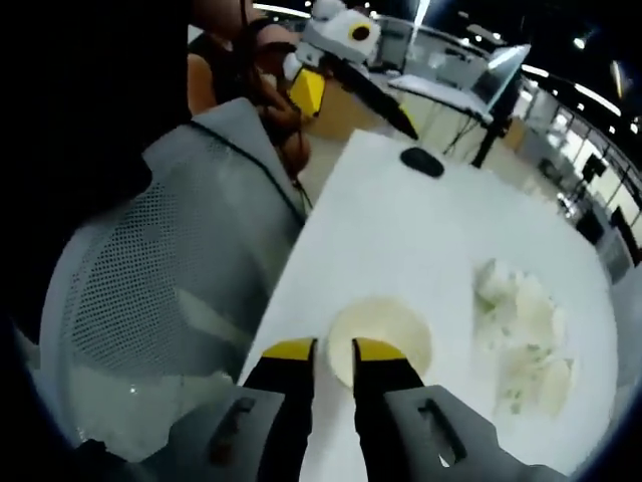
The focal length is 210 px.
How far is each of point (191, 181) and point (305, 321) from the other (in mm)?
174

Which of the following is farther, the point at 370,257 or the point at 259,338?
the point at 370,257

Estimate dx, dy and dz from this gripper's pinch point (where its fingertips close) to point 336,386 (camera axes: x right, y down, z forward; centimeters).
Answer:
(-0.7, 7.6, 3.8)

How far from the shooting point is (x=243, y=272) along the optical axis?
214 millimetres

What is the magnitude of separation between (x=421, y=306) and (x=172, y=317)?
0.840 ft

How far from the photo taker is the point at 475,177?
42.3 cm

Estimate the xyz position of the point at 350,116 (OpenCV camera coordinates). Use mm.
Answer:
(161, -1092, 1594)

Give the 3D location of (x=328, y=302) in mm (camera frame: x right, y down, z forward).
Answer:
(-3, 61, 217)

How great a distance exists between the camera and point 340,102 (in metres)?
1.507

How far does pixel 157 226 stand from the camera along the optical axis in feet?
0.428

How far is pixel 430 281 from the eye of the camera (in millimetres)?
241

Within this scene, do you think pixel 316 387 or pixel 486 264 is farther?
pixel 486 264

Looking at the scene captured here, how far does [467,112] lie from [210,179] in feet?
1.677

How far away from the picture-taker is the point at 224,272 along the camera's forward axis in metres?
0.193

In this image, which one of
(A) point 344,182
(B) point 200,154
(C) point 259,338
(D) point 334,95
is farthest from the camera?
(D) point 334,95

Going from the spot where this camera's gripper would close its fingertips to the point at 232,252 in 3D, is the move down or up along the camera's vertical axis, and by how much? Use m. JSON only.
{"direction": "up", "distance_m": 0.047}

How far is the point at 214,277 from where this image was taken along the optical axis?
0.601 feet

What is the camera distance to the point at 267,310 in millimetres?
205

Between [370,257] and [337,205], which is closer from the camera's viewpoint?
[370,257]

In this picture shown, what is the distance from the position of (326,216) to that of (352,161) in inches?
6.20

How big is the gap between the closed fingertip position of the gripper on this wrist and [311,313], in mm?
88

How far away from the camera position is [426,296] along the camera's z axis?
229 millimetres

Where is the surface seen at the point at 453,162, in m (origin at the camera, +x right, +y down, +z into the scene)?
(0.311, -0.209, 0.450)

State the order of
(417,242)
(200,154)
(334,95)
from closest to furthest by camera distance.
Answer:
(200,154) < (417,242) < (334,95)

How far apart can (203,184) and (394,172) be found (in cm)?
32.6

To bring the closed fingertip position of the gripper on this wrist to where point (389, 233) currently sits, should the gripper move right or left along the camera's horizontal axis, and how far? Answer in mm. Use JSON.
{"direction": "right", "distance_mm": 67}

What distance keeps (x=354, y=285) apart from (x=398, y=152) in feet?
1.123
